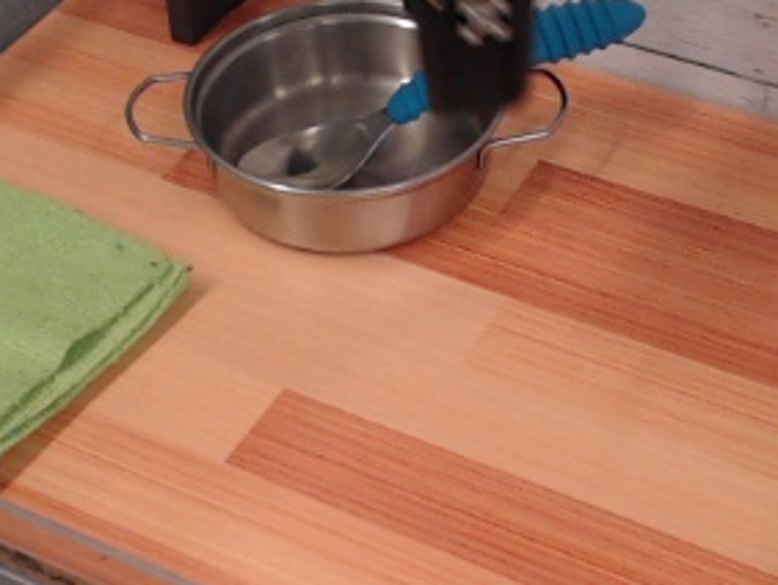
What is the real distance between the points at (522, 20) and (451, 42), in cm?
2.1
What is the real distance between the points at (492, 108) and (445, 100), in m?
0.01
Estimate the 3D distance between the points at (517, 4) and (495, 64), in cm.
2.4
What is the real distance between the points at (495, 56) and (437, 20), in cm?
2.5
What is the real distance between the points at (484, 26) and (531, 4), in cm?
1.5
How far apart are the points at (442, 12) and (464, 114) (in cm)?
3.7
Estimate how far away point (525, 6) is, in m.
0.40
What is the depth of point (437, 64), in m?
0.41
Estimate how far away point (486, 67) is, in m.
0.42
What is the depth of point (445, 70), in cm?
41.7
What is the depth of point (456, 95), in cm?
42.2
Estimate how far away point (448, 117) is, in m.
0.43
